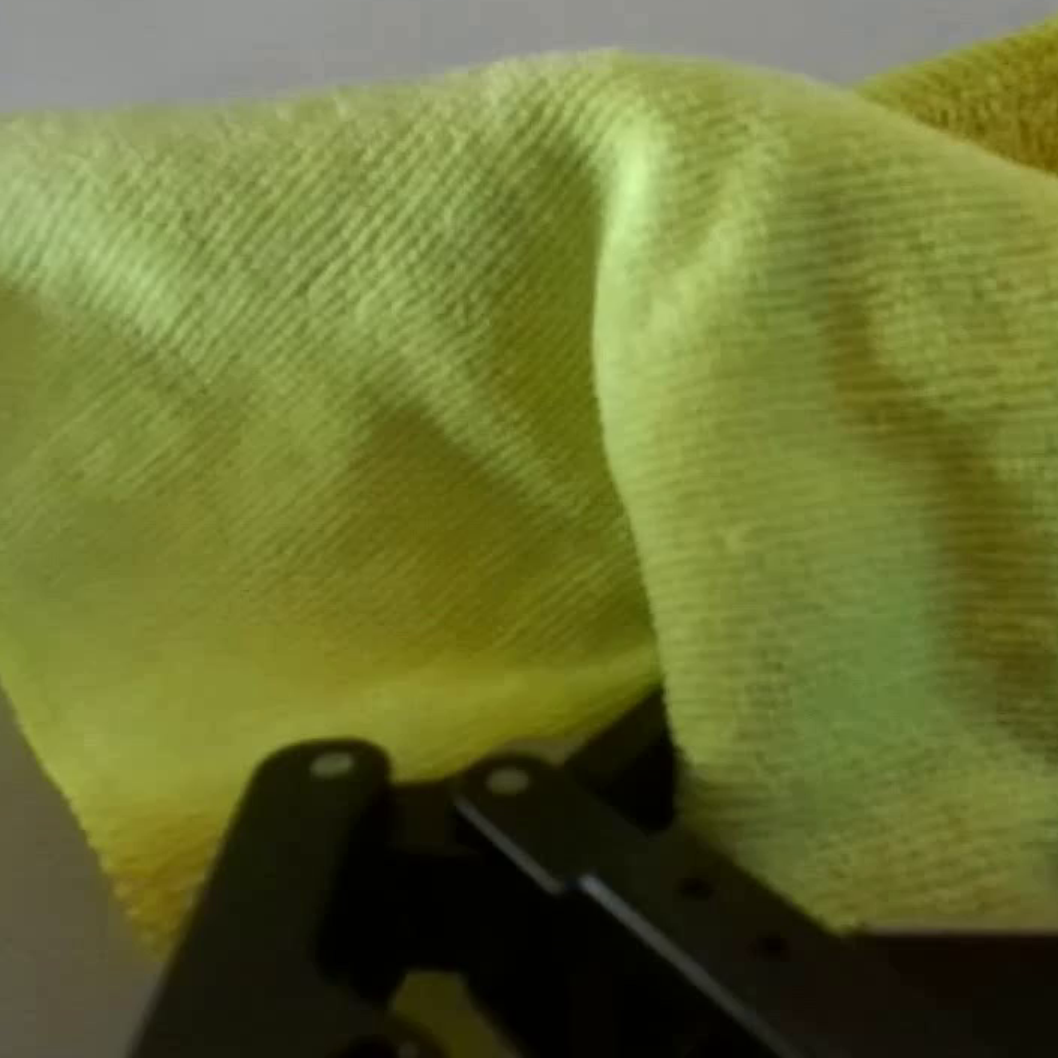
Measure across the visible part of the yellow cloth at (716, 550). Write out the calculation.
True size ~ 8.1 cm
Opposite edges: (662, 59), (752, 866)
Size in the image = sqrt((752 - 662)**2 + (866 - 59)**2) = 812 px
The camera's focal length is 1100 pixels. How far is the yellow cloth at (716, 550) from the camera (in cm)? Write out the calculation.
Distance = focal length * true size / size in the image = 1100 * 8.1 / 812 = 11.0 cm
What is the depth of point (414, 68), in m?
0.158
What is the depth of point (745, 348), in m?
0.111
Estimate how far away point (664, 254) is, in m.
0.113
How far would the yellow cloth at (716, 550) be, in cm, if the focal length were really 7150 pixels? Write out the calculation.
Distance = focal length * true size / size in the image = 7150 * 8.1 / 812 = 71.3 cm
